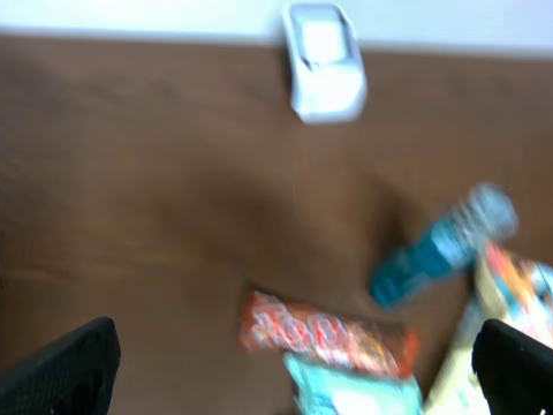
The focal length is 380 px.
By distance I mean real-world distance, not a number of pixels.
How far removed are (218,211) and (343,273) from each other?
0.152 m

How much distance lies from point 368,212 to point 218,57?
0.994 ft

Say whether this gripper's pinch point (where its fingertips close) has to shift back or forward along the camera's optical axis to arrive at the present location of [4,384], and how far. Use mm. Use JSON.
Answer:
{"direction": "back", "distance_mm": 27}

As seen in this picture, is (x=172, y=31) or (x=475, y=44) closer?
(x=172, y=31)

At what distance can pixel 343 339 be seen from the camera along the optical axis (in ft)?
1.143

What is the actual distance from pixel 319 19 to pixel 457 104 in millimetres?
251

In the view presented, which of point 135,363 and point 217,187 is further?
point 217,187

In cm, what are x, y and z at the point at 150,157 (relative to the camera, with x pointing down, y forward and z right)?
(-5.8, 43.8, -14.5)

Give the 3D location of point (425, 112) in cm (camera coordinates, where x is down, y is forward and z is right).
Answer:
(-13.9, 53.5, 21.8)

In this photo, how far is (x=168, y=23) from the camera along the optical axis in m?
0.525

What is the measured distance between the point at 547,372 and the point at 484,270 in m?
0.362

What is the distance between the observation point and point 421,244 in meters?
0.298

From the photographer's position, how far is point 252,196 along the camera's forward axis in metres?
0.430

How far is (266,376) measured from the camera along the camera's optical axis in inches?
13.46

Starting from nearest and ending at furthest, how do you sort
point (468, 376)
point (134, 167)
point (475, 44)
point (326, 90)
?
point (468, 376) → point (134, 167) → point (326, 90) → point (475, 44)

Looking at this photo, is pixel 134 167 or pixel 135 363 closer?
pixel 135 363

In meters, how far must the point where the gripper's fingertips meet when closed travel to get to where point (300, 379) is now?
0.250

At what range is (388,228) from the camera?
0.433 meters

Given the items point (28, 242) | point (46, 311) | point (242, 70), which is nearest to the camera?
point (46, 311)

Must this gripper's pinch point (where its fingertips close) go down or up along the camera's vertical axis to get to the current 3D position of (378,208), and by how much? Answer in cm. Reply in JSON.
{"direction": "up", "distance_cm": 3.3}

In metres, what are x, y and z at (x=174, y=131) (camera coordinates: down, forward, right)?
(-0.091, 0.460, -0.123)

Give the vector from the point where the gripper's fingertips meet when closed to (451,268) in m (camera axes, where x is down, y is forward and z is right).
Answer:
(0.013, 0.189, 0.132)

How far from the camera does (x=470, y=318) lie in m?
0.387

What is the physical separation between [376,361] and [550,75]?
0.607 m

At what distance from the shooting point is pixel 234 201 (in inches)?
16.73

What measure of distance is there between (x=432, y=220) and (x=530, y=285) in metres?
0.124

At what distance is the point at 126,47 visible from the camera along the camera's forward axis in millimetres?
514
